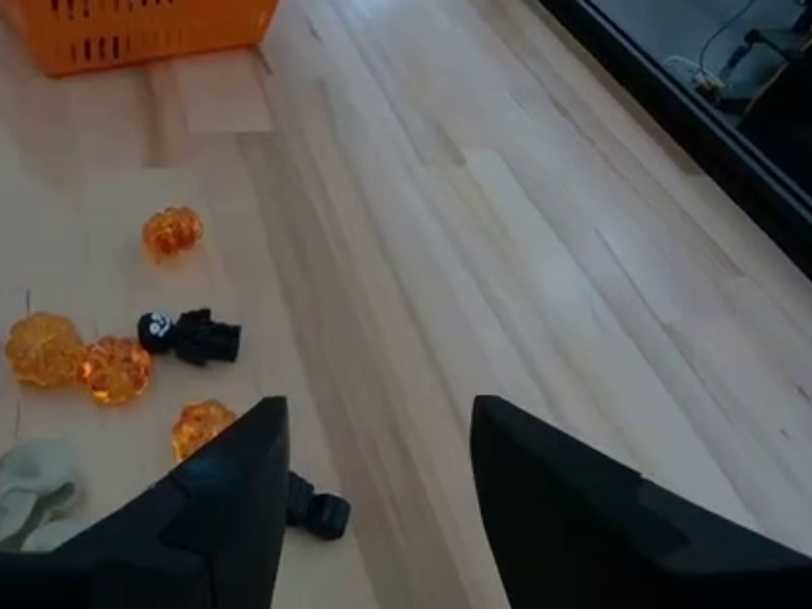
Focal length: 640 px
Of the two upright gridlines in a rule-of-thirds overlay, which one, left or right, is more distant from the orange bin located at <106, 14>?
right

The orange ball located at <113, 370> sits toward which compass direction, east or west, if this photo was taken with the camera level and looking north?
west

